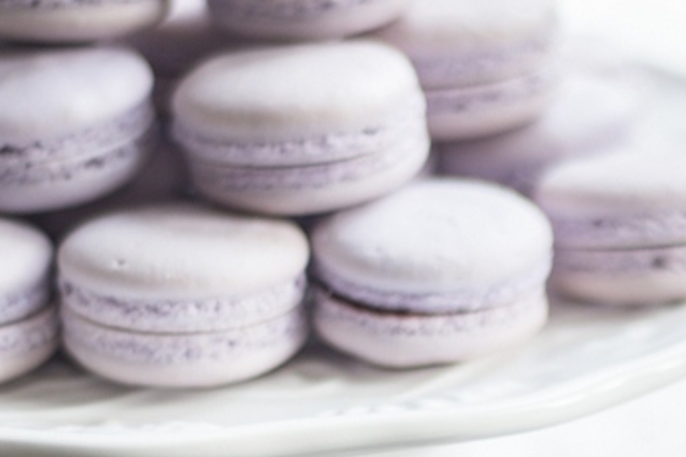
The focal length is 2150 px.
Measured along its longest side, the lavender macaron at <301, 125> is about 4.9 cm.
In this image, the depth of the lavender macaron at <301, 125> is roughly 41.2 cm.
